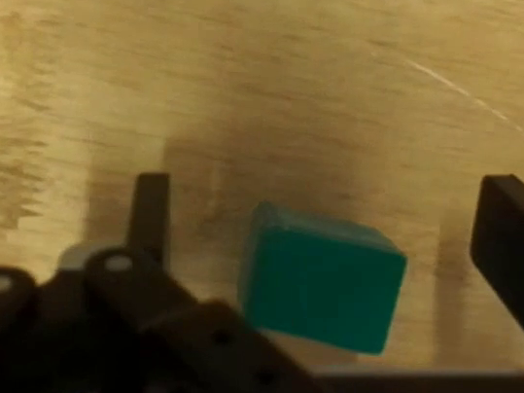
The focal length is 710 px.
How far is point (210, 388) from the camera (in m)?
0.08
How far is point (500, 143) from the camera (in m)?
0.19
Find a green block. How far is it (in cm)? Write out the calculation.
Position in the image: (325, 280)
Edge pixels: (244, 261), (397, 298)
Size in pixels = √((397 - 244)² + (298 - 261)²) = 157 px
Actual size ≈ 3.6 cm
Distance from the camera = focal length · actual size / size in pixels = 710 · 3.6 / 157 = 16.3 cm
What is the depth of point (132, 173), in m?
0.19
